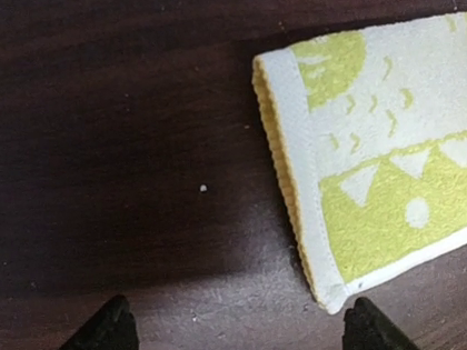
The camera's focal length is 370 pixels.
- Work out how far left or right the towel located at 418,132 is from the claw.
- Right by 8.7cm.
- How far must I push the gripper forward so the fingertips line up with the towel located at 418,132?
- 9.0cm.
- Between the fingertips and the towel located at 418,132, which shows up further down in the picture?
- The fingertips.
